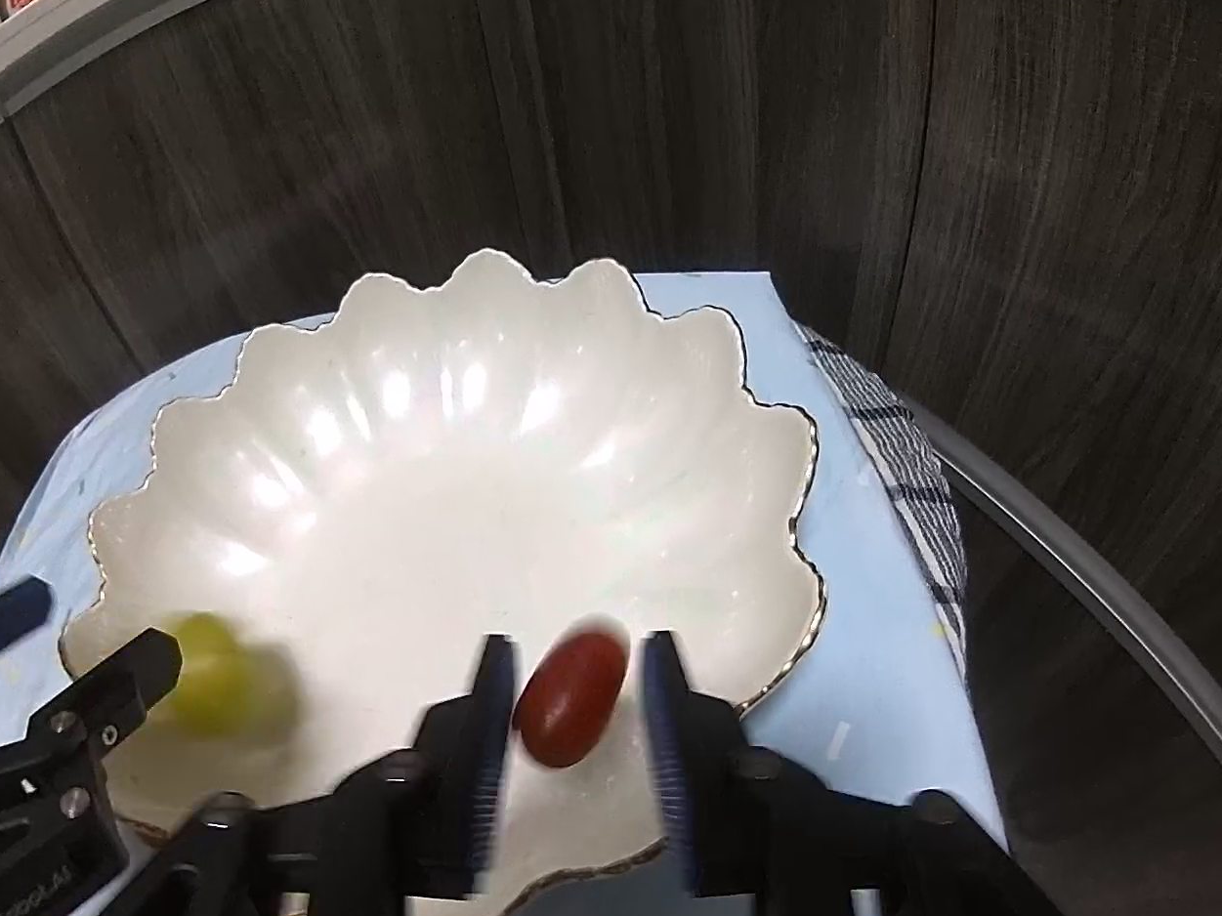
Operator: Would you mind estimating how wide the dark red oblong fruit is?
Robot: 16mm
Operator: Checking: how far is the dark red oblong fruit at column 565, row 708 from the bowl at column 418, row 475?
Robot: 192mm
Operator: Range to the bowl at column 418, row 475?
Robot: 273mm
Operator: Estimate how far from the lens the dark red oblong fruit is.
Robot: 102mm
